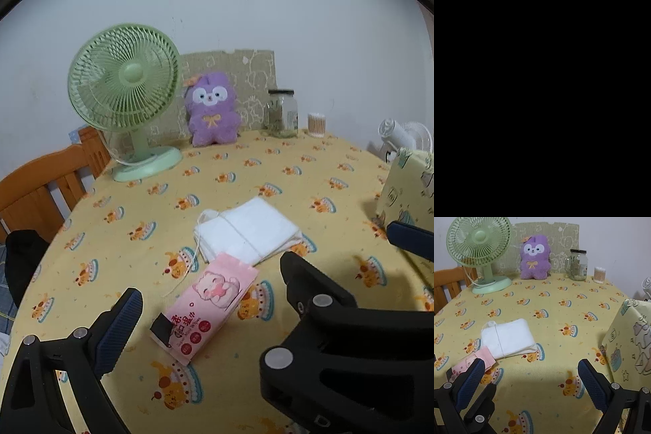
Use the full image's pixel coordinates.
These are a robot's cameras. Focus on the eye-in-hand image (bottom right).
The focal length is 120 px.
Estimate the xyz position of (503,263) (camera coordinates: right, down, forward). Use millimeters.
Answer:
(-197, -327, 560)

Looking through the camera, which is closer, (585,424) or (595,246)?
(585,424)

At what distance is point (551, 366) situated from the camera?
174 mm

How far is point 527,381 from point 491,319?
0.587 ft

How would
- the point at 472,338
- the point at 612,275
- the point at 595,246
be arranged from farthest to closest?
the point at 612,275
the point at 595,246
the point at 472,338

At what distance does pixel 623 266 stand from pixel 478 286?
2.515 ft

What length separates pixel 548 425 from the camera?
0.105 meters

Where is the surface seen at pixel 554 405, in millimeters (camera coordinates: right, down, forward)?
(17, 97, 127)

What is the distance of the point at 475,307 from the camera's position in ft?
1.064

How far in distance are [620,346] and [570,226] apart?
1.949 feet

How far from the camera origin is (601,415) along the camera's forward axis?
10.9 cm

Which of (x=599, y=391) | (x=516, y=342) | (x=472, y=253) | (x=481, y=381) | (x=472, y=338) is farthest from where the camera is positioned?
(x=472, y=253)

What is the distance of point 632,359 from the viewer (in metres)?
0.104

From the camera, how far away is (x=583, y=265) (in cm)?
46.0

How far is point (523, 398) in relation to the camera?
13.3 cm

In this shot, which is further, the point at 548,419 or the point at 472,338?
the point at 472,338

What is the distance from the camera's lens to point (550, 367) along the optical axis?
173 mm

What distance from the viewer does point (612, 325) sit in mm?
159

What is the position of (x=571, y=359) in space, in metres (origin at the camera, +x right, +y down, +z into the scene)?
(0.046, 0.053, 0.183)

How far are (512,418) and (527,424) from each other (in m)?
0.020

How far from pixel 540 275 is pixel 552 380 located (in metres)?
0.442

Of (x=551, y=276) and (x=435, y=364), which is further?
(x=551, y=276)

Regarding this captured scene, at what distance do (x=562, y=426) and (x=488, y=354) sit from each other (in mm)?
142
